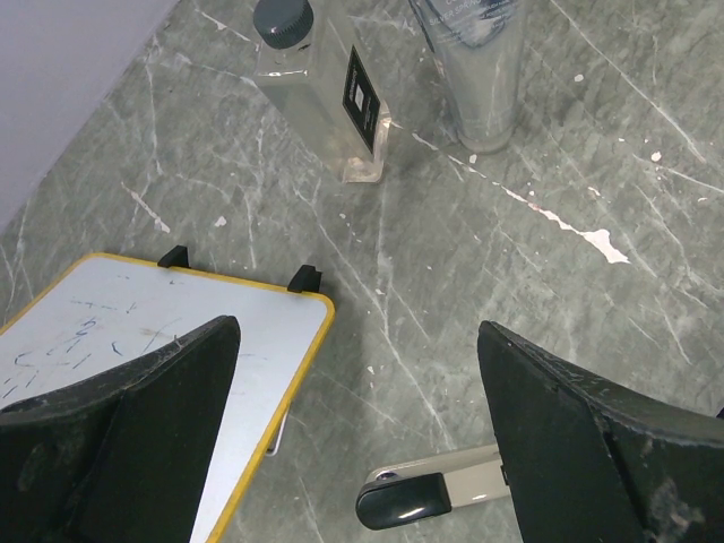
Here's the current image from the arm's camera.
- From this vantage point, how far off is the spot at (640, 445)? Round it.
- Measured from the camera, the spot at (640, 445) is 6cm away.
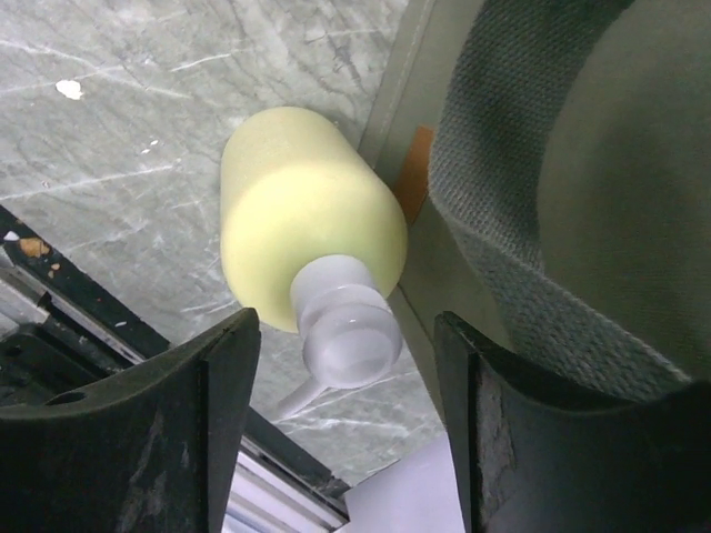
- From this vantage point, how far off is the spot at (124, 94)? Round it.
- Measured from the camera, the spot at (124, 94) is 22cm away.
